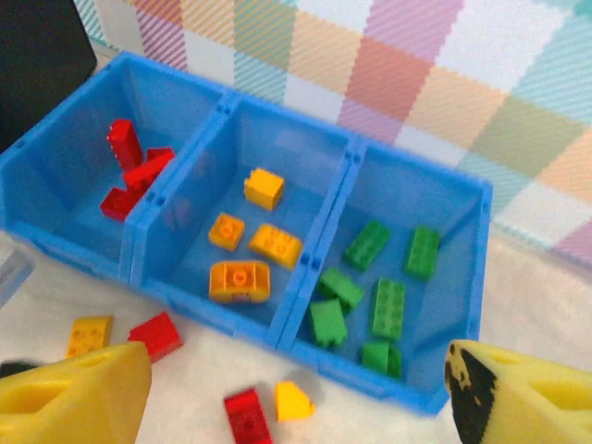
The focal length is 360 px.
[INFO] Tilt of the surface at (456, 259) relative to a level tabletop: 89 degrees
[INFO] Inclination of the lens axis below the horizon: 58 degrees
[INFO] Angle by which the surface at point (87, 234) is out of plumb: 90 degrees
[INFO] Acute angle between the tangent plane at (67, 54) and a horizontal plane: 89 degrees
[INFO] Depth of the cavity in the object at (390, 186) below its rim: 4 inches
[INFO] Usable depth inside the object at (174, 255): 4 inches
